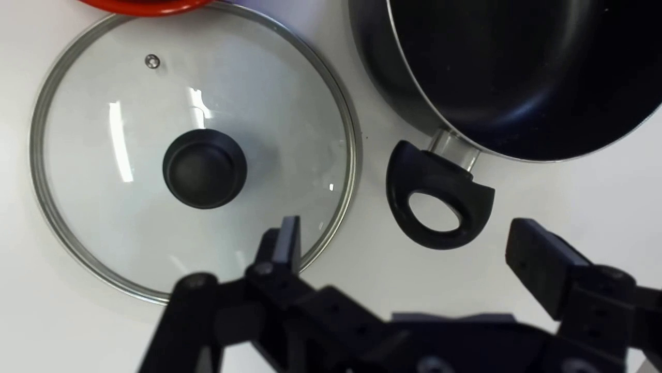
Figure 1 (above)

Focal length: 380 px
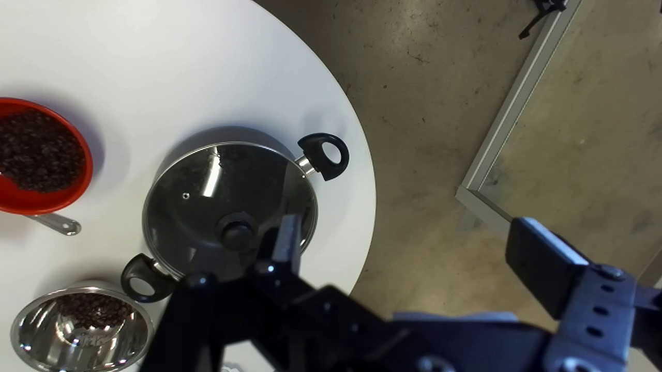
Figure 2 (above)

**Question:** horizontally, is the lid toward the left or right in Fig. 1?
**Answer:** left

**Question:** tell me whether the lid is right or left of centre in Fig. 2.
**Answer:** left

